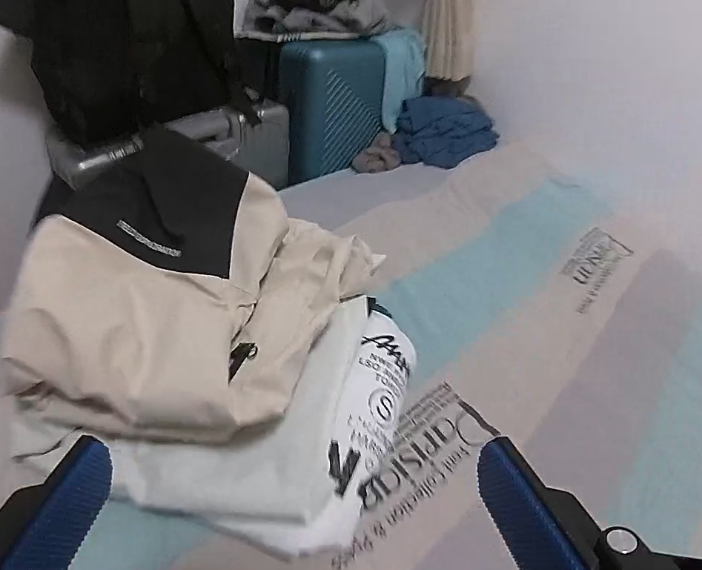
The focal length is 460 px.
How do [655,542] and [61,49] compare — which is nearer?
[655,542]

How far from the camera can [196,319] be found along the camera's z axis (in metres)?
0.321

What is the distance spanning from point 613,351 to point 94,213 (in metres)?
0.682

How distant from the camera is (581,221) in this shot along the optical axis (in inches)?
31.82

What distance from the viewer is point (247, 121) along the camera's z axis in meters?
0.724

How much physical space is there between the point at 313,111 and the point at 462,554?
744 mm

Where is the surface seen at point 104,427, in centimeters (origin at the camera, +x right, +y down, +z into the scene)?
(-19.0, 10.9, 30.4)

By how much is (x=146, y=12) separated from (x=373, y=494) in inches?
27.60

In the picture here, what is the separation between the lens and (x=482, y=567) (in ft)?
1.146

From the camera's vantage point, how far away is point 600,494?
0.419 m

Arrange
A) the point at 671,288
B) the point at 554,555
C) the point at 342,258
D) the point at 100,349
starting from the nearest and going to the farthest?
the point at 554,555 → the point at 100,349 → the point at 342,258 → the point at 671,288

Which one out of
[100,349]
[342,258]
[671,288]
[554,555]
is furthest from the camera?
[671,288]

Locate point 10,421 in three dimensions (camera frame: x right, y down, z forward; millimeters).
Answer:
(-349, 137, 359)

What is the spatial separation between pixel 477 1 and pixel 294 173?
0.619 meters

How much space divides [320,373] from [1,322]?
0.451m

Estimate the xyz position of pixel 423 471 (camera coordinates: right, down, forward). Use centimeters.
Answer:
(7.6, 18.4, 42.5)

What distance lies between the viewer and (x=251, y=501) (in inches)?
11.73

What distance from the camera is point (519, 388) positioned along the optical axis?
526 millimetres

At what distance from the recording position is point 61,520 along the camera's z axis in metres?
0.070

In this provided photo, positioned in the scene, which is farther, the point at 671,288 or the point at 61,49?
the point at 671,288

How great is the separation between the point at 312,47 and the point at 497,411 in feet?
2.203

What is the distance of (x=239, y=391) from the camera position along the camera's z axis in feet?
0.930
